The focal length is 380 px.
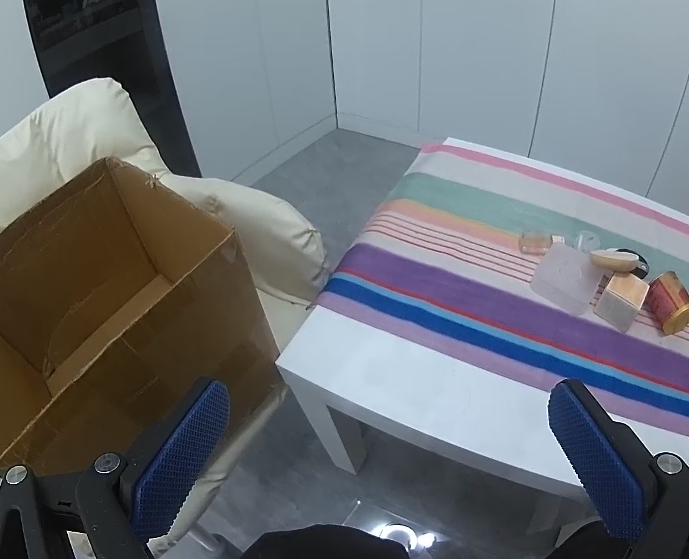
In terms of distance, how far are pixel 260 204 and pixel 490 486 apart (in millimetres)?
687

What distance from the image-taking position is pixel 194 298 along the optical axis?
27.0cm

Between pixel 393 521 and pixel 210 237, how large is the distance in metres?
0.642

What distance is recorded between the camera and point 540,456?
0.982 feet

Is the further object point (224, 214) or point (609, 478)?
point (224, 214)

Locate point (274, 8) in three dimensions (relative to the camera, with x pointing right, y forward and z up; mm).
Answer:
(-300, 1187, 1033)

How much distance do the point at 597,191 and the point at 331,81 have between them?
141.5 centimetres

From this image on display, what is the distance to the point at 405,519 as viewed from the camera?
0.646 m

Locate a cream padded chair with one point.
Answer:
(49, 138)

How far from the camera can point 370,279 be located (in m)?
0.471

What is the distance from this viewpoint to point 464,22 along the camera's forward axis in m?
1.069

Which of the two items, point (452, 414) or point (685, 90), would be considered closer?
point (452, 414)

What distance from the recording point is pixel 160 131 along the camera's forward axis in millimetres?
1127

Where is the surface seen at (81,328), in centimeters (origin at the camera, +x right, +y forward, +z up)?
(-40.2, 47.9, -7.5)

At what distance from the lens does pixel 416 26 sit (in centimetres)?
119.6

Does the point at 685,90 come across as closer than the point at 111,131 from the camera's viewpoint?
No

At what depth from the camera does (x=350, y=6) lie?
1298mm

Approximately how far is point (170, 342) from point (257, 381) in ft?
0.486
